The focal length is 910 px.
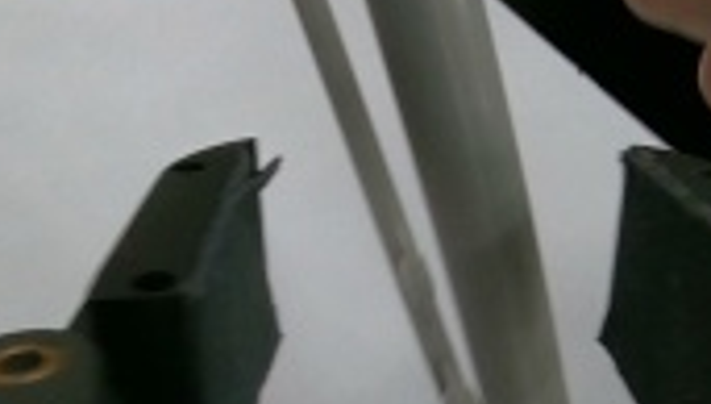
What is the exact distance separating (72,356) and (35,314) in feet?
0.587

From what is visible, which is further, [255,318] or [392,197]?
[392,197]

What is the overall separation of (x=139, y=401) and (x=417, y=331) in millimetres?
221

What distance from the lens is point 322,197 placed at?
33.1 centimetres

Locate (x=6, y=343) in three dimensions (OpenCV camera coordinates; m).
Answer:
(-0.031, 0.013, 0.082)

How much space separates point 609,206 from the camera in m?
0.417

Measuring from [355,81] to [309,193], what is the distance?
76 mm

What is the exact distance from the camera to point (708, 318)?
94 mm

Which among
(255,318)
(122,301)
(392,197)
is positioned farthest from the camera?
(392,197)

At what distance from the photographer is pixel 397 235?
1.080 ft

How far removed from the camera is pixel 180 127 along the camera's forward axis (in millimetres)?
327

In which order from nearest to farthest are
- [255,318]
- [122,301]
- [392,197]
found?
1. [122,301]
2. [255,318]
3. [392,197]

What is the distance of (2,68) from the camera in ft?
1.017

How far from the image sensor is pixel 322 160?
34.7cm

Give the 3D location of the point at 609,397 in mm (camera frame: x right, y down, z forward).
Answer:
(92, 71, 317)

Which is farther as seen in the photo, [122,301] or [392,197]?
[392,197]

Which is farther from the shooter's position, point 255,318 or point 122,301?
point 255,318

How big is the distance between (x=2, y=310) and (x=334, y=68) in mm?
192

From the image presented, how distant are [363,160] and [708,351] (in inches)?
10.46

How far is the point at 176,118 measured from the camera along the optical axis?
12.96 inches

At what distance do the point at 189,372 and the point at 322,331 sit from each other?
0.664 ft

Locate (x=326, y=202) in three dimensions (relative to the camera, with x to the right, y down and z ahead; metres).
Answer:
(-0.010, 0.001, 0.331)

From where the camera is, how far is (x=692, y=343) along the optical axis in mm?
98
